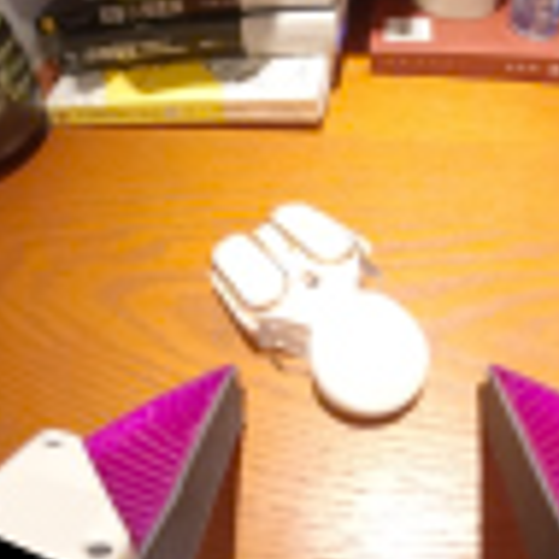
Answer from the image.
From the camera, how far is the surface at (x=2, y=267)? 284 mm
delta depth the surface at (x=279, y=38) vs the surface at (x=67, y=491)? 208 mm
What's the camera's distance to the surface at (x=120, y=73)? 343 mm
